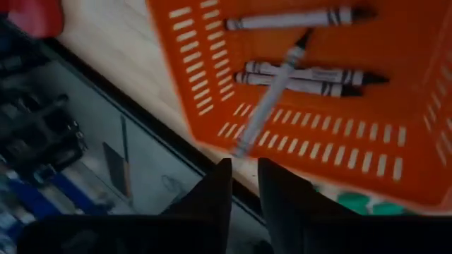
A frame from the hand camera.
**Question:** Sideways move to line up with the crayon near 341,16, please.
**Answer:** 5.1 cm right

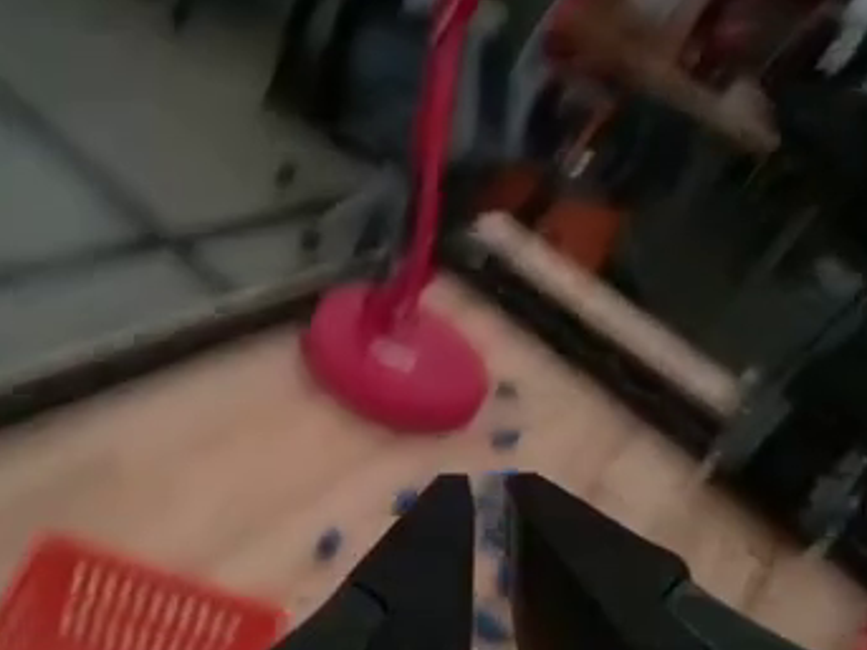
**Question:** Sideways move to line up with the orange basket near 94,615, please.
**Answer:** 15.4 cm left

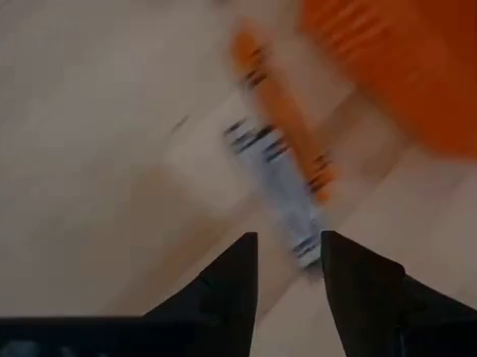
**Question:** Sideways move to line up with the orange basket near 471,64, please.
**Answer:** 12.0 cm right

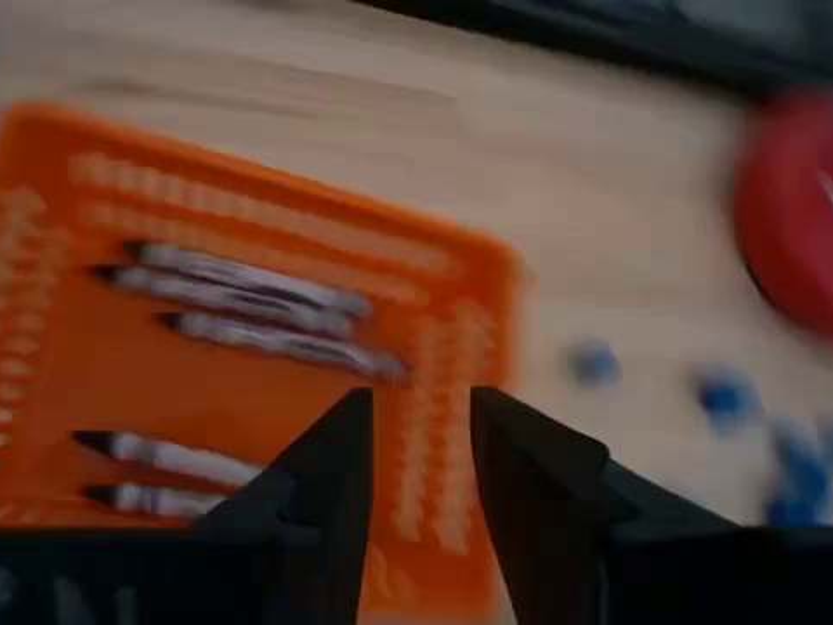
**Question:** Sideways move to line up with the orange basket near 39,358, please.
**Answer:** 11.7 cm left

